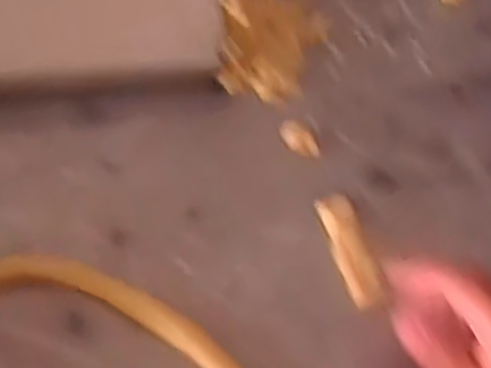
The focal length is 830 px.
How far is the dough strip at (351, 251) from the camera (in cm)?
57.8
